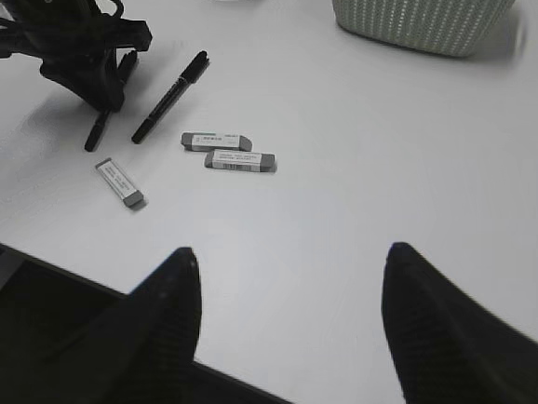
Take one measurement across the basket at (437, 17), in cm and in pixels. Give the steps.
True size: about 17.2 cm
Edge pixels: (337, 18), (500, 18)
Size in pixels = 500 - 337 = 163 px
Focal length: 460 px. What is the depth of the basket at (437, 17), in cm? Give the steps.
Depth = focal length * true size / size in pixels = 460 * 17.2 / 163 = 48.5 cm
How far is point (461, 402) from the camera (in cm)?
7.4
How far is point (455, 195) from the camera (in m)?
0.40
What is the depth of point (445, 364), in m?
0.08
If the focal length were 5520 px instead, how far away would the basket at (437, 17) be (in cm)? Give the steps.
Depth = focal length * true size / size in pixels = 5520 * 17.2 / 163 = 582.5 cm
